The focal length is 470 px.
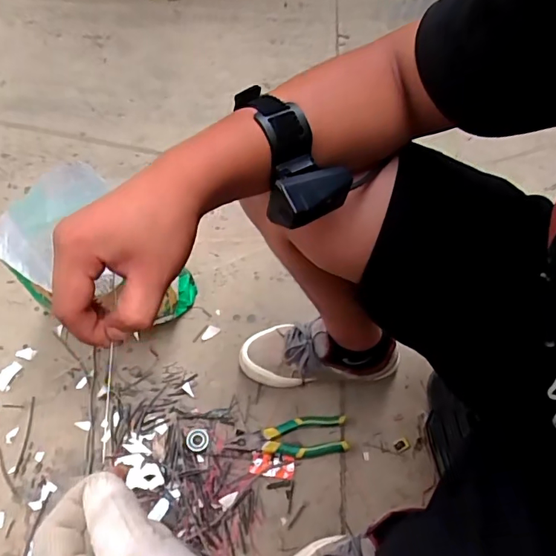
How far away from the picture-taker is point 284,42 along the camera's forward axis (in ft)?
4.209

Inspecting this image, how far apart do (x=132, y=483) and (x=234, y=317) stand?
0.320 m

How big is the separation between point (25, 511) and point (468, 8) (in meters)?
0.854

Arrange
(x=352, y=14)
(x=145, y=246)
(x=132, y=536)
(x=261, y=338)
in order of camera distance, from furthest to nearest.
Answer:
(x=352, y=14) → (x=261, y=338) → (x=145, y=246) → (x=132, y=536)

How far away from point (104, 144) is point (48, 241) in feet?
1.308

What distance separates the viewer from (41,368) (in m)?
0.837

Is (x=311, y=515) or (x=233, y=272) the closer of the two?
(x=311, y=515)

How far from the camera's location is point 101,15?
1.349 meters

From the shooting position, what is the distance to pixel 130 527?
0.230 metres

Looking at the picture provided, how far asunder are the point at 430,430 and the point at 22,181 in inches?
38.35

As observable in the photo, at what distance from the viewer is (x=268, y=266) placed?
92.0cm

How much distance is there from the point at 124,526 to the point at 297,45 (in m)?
1.297

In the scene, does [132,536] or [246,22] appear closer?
[132,536]

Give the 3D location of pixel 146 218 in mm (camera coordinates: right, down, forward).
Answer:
(-83, -38, 298)

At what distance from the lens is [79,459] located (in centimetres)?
76.8

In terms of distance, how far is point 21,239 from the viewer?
2.426 ft

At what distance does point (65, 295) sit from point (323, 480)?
1.916 ft

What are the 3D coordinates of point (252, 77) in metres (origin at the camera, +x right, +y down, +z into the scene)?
(-0.067, -0.521, 1.223)

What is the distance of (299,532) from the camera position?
709 millimetres

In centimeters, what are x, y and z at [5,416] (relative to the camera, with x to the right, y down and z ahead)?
(-46.1, 23.4, 79.9)

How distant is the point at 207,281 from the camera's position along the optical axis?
2.954 ft

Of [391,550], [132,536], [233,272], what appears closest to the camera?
[132,536]
